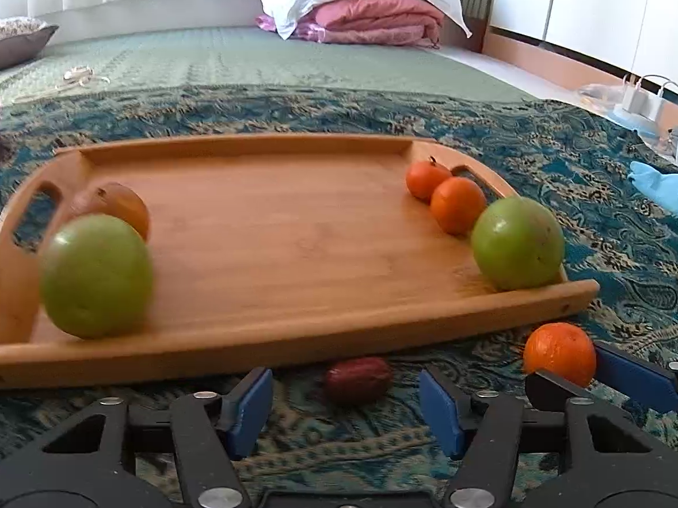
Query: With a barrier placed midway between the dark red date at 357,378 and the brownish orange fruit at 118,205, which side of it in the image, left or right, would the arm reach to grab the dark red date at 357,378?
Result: Right
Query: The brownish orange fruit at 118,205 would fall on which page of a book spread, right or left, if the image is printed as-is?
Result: Left
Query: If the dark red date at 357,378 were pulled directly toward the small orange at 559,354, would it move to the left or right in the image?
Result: Right
